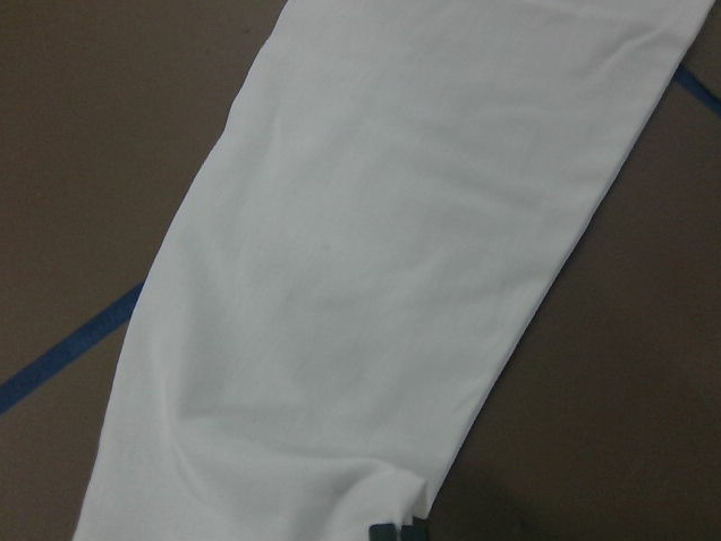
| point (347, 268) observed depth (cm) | 21.5 |
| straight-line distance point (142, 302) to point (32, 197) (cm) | 7.2 |
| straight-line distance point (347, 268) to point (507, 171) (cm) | 8.2 |
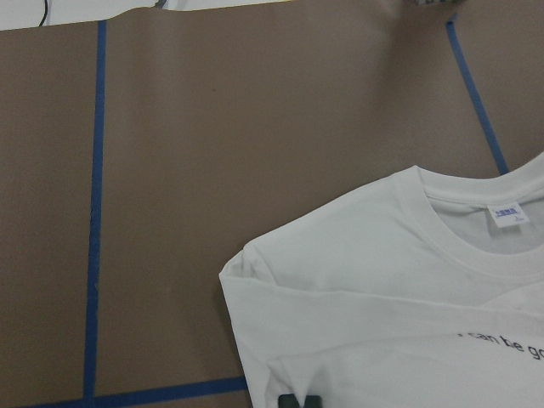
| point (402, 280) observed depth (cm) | 34.8 |
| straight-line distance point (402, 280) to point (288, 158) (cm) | 15.7 |
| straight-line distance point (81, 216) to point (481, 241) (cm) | 37.4 |
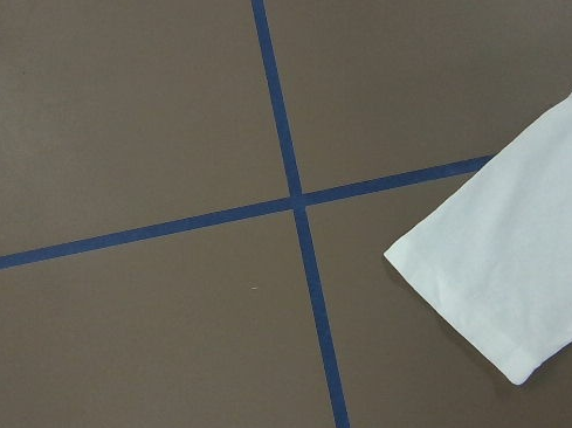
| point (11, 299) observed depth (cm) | 43.5 |
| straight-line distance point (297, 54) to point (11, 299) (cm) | 30.5 |
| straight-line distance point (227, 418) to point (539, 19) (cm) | 39.1 |
